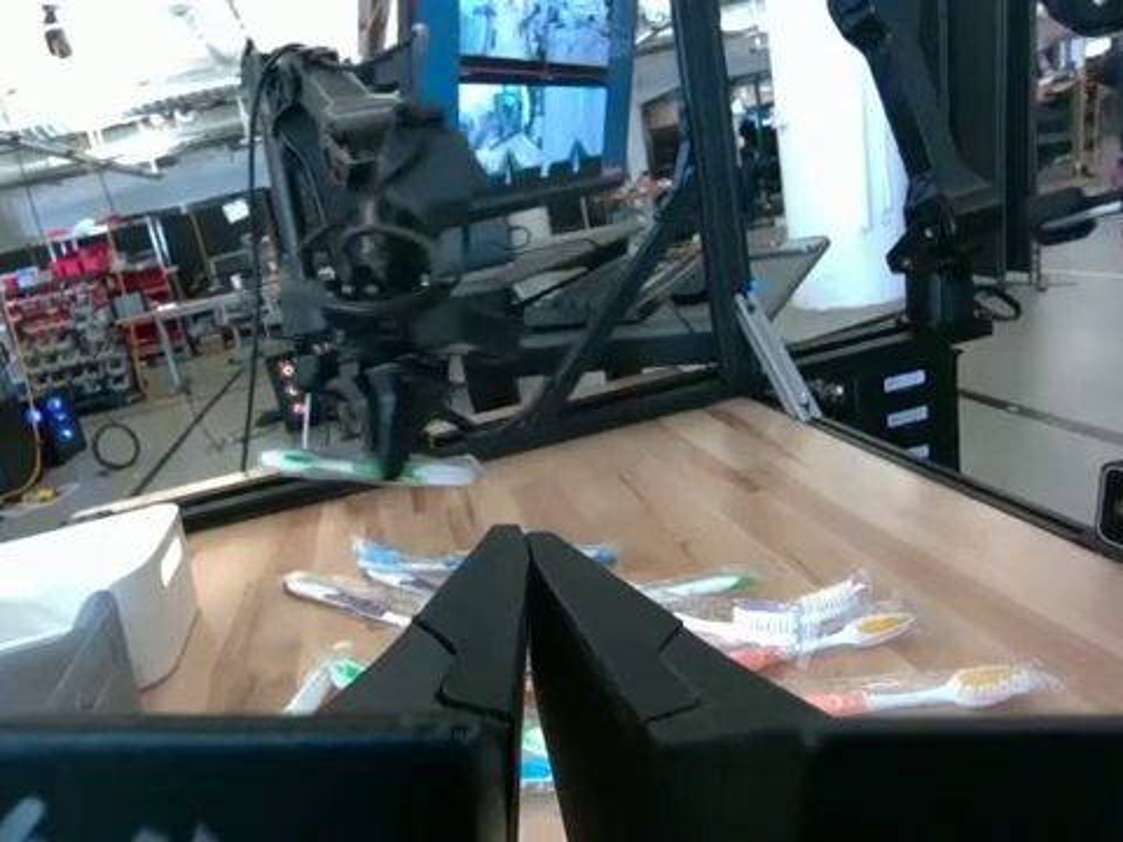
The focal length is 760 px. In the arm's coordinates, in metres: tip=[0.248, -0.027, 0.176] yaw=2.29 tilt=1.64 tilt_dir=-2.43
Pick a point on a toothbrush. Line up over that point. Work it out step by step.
Toothbrush: pixel (981, 686)
Spot straight below the gripper: below the image
Error right in the image ≈ 0.178 m
Error up in the image ≈ 0.175 m
Image right, in the arm's axes = (cos(yaw), sin(yaw)) = (cos(2.29), sin(2.29)) = (-0.659, 0.752)
Image up, in the arm's axes = (-sin(yaw), cos(yaw)) = (-0.752, -0.659)
Move = error right × image right + error up × image up = 0.178 × (-0.659, 0.752) + 0.175 × (-0.752, -0.659) = (-0.249, 0.019) m
Goal = tip + move = (0.248, -0.027) + (-0.249, 0.019) = (-0.001, -0.008) m
Distance to move = √((-0.249)² + 0.019²) = 0.250 m
Already lined up (within 0.02 m)? 0.250 ≥ 0.02, so no
